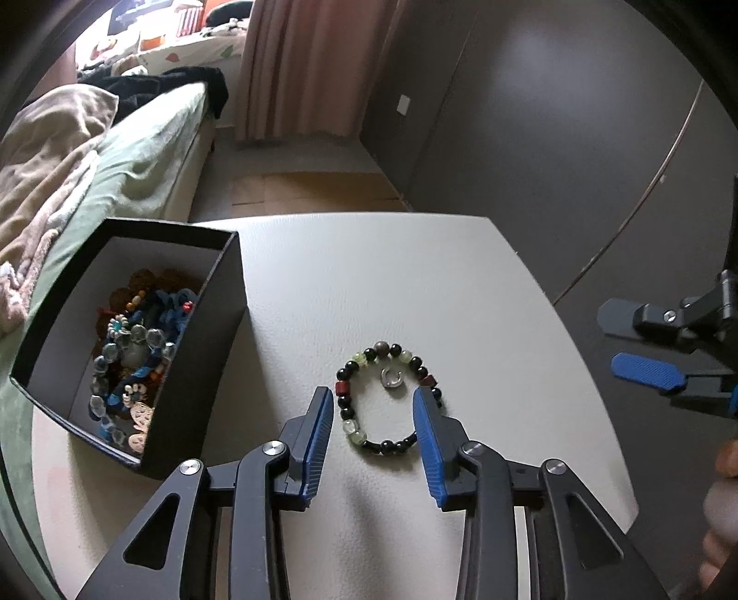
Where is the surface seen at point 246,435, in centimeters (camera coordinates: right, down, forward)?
(-6.4, 5.8, 12.6)

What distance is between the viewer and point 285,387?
147mm

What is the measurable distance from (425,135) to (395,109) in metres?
0.316

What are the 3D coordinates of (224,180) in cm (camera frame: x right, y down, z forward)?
(-61.7, -59.1, 97.2)

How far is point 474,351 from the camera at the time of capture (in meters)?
0.189

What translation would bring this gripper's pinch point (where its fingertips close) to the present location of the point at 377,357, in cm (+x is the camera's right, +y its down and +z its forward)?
(0.4, -1.3, 4.0)

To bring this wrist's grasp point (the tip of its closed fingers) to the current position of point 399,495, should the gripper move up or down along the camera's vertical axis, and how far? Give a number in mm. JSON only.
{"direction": "down", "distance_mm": 55}

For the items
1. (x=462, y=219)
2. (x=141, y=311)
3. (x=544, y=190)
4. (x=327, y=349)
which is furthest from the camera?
(x=544, y=190)

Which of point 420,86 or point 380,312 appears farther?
point 420,86

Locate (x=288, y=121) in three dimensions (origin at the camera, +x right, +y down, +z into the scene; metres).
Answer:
(-0.429, -1.028, 1.157)

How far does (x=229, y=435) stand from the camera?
0.124 metres

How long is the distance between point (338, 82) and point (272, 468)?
1575 mm

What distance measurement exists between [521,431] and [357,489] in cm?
11.3

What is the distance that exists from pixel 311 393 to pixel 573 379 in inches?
8.20

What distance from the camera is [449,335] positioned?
7.57 inches

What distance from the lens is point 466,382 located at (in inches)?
6.84

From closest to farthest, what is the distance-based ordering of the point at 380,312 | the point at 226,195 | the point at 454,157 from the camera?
the point at 380,312, the point at 454,157, the point at 226,195

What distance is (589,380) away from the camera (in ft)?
0.637

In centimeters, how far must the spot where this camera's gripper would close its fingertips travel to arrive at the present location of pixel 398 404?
3.3

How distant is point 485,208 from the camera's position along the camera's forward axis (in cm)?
71.3

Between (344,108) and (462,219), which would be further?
(344,108)

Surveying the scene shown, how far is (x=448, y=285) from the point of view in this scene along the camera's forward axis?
220 millimetres

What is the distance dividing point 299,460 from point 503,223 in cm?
76.2

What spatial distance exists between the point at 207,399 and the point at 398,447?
3.96 inches

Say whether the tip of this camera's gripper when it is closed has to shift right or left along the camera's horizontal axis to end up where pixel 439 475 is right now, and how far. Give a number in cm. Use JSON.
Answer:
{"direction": "right", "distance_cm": 1.9}

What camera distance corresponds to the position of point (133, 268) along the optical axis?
0.422 feet

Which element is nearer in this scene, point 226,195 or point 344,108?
point 226,195
